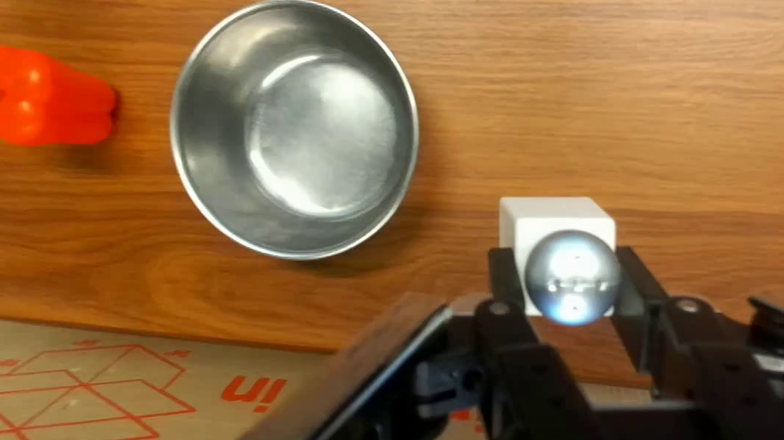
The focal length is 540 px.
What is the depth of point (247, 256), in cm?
31.1
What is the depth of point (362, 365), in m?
0.103
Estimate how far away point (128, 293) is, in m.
0.322
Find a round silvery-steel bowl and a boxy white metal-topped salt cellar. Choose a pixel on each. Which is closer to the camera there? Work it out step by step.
Round silvery-steel bowl: pixel (295, 129), depth ≈ 29.7 cm
Boxy white metal-topped salt cellar: pixel (567, 255), depth ≈ 15.1 cm
Depths: 15.1 < 29.7
Closer: boxy white metal-topped salt cellar
